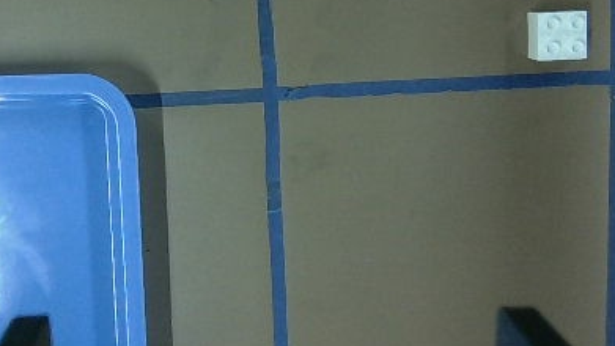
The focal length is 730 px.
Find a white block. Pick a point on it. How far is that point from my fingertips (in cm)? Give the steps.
Where the fingertips would meet: pixel (269, 327), depth ≈ 16.0 cm
White block: pixel (556, 33), depth ≈ 47.9 cm
Ahead = object depth - fingertip depth = 47.9 - 16.0 = 31.9 cm
Right of the fingertips ≈ 21.1 cm
Down from the fingertips ≈ -7.8 cm
Total distance = √(ahead² + right² + down²) = √(31.9² + 21.1² + (-7.8)²) = 39.0 cm
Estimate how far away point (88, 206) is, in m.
0.52
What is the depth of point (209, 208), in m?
0.52
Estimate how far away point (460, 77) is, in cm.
50.4
